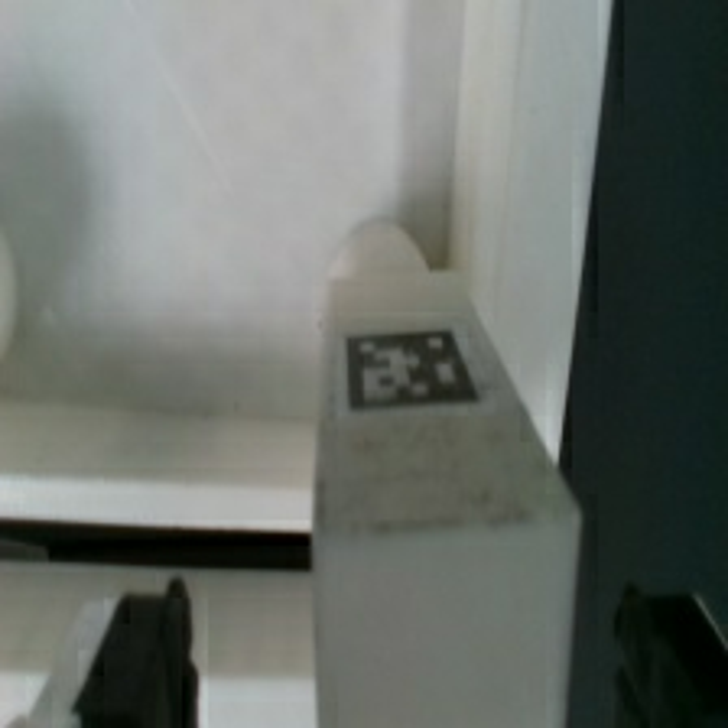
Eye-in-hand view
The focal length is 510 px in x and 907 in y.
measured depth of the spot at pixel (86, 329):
143 millimetres.
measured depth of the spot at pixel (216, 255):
143 millimetres.
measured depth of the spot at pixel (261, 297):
146 millimetres.
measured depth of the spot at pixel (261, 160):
140 millimetres.
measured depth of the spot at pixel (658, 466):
171 millimetres.
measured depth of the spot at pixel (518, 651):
67 millimetres.
